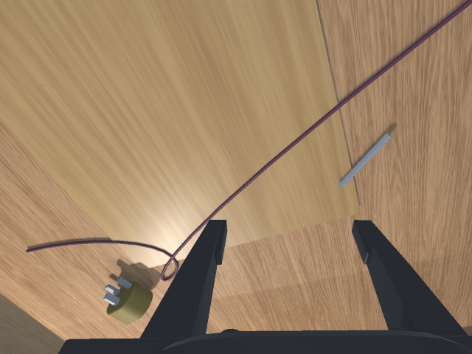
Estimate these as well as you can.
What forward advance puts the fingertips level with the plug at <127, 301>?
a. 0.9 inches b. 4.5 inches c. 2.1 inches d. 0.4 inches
b. 4.5 inches
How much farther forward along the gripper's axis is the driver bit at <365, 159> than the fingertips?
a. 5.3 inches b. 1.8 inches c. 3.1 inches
a. 5.3 inches
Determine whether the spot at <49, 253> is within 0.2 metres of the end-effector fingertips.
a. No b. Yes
a. No
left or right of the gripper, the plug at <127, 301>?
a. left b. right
a. left
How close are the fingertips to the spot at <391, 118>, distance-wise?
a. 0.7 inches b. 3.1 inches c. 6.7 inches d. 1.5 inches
c. 6.7 inches
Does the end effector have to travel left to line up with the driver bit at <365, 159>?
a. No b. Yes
a. No
